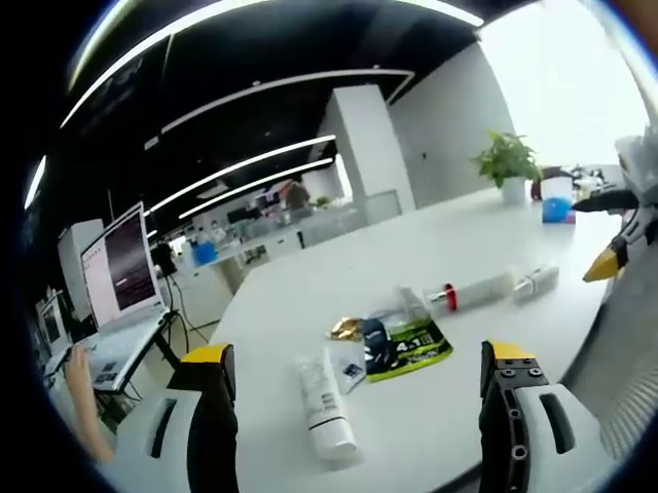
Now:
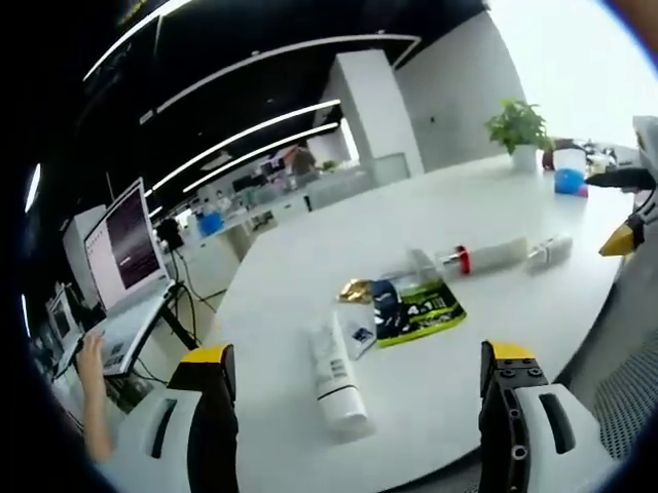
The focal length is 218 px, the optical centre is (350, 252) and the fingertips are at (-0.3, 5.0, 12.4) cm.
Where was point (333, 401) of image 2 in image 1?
[324, 431]
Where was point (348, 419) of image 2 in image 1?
[338, 448]
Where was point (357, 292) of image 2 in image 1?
[348, 330]
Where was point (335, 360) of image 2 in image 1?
[326, 393]
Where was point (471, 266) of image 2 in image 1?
[458, 303]
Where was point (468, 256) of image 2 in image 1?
[455, 293]
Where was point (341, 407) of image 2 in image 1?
[332, 437]
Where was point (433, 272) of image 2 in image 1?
[421, 310]
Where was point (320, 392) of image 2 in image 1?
[311, 423]
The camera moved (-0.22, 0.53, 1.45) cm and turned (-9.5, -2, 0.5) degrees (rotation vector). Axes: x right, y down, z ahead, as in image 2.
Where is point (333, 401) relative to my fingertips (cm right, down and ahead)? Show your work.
Match in image 1: (324, 431)
Lens distortion: too large to triangulate
Estimated depth ≈ 16.7 cm
Right of the camera ≈ -1.6 cm
Down from the camera ≈ 13.7 cm
From the fingertips = (right, down, depth) - fingertips = (-1.6, 13.7, 16.7) - (-0.3, 5.0, 12.4) = (-1.3, 8.7, 4.3) cm
If I closed now, would that point be between the fingertips? no
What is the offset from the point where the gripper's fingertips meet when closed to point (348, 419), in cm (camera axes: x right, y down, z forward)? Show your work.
Match in image 1: (338, 448)
Lens distortion: too large to triangulate
Estimated depth ≈ 15.0 cm
Right of the camera ≈ -0.3 cm
Down from the camera ≈ 14.7 cm
From the fingertips = (right, down, depth) - fingertips = (-0.3, 14.7, 15.0) - (-0.3, 5.0, 12.4) = (0.0, 9.7, 2.6) cm
If I closed now, would that point be between the fingertips? no
